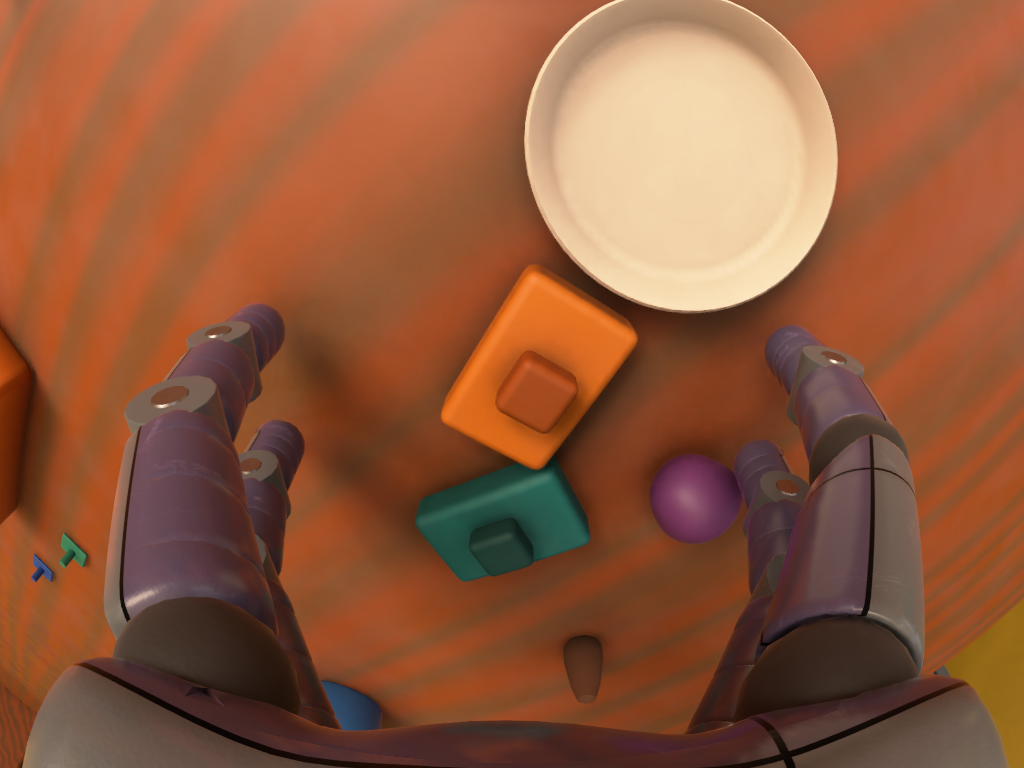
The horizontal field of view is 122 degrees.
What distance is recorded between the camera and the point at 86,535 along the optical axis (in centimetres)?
23.6

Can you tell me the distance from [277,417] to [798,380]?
0.189m

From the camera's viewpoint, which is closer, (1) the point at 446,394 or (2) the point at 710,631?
(1) the point at 446,394

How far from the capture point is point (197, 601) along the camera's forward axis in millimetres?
41

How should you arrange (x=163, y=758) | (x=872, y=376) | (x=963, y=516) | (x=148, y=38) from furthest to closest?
(x=963, y=516), (x=872, y=376), (x=148, y=38), (x=163, y=758)

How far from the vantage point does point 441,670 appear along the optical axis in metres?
0.263

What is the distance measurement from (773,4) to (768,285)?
10.0cm

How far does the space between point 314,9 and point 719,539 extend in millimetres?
273

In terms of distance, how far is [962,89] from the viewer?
110mm

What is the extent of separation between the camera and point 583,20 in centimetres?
10.5

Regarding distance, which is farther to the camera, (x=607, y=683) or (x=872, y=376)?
(x=607, y=683)

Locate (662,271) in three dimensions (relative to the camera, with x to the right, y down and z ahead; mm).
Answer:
(48, -36, 147)

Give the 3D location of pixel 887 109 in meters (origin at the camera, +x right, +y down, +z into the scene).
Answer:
(0.140, -0.102, 0.121)

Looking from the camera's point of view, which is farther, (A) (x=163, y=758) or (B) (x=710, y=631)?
(B) (x=710, y=631)

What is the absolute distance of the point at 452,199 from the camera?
0.147 m

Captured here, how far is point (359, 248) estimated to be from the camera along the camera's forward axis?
154 mm

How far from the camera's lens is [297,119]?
0.134 metres

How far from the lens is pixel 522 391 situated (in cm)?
14.2

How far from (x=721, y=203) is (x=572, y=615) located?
0.678 feet

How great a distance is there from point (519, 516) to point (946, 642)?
18.80 inches

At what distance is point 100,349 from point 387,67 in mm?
185

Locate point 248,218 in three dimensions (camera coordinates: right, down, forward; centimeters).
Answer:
(-9.5, -5.9, 14.9)

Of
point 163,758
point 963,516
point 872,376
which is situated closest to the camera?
point 163,758
